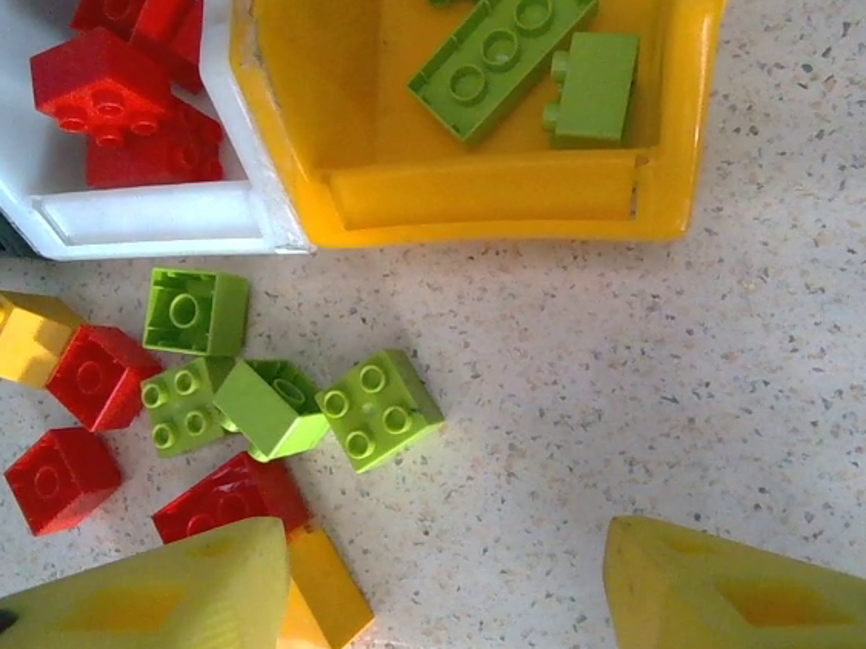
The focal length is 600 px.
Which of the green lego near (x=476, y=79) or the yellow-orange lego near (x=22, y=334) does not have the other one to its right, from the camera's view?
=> the green lego
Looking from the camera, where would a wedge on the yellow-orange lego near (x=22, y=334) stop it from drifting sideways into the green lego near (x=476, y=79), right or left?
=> right
